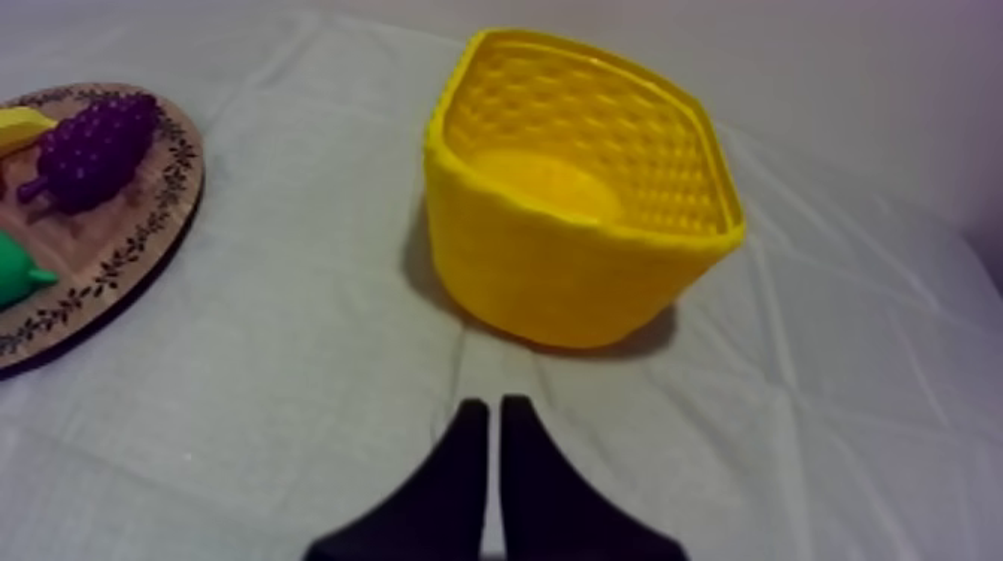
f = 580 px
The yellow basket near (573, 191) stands 107 mm high.
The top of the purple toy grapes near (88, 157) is 49 mm above the table.
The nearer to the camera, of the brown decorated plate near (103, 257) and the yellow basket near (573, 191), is the brown decorated plate.
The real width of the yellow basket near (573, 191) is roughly 157 mm.
